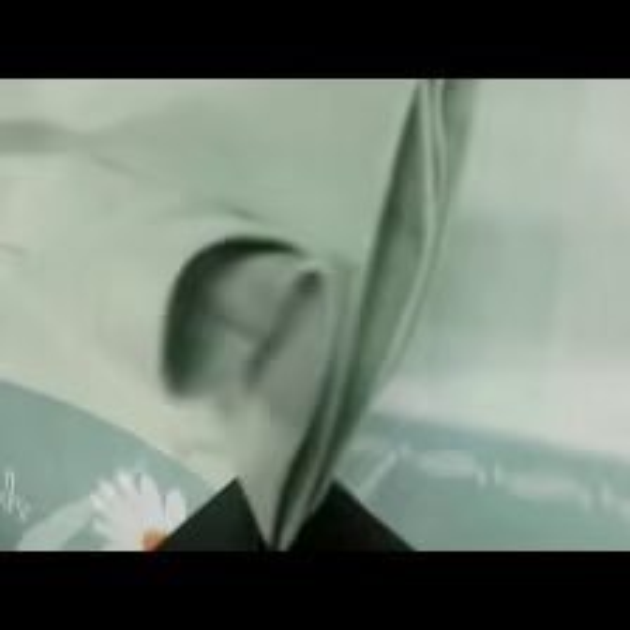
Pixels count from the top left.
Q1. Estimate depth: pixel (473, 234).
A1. 0.204 m

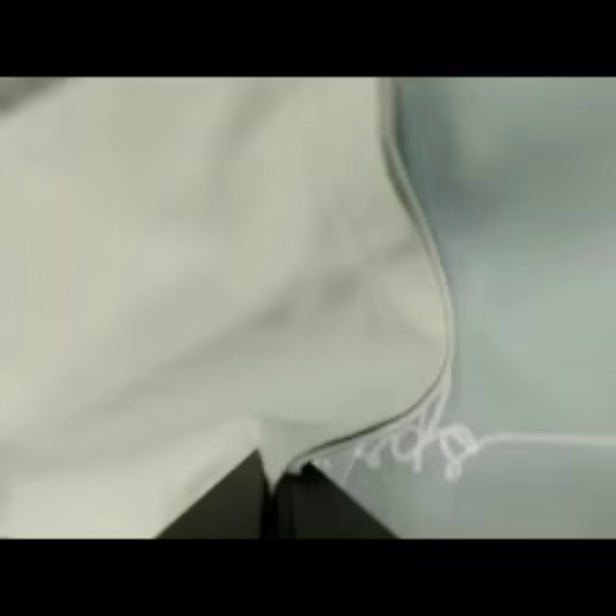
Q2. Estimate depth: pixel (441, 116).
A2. 0.161 m

